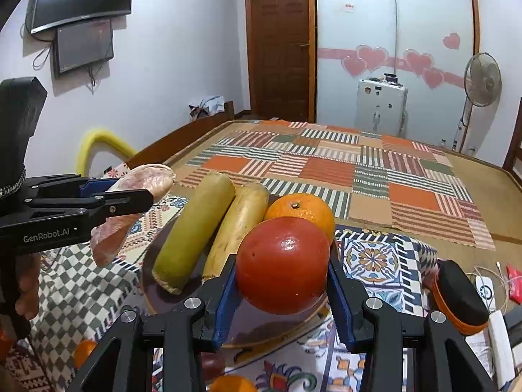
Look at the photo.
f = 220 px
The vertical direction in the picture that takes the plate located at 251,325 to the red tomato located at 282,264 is up.
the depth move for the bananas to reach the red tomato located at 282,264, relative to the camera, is closer
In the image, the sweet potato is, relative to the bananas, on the left.
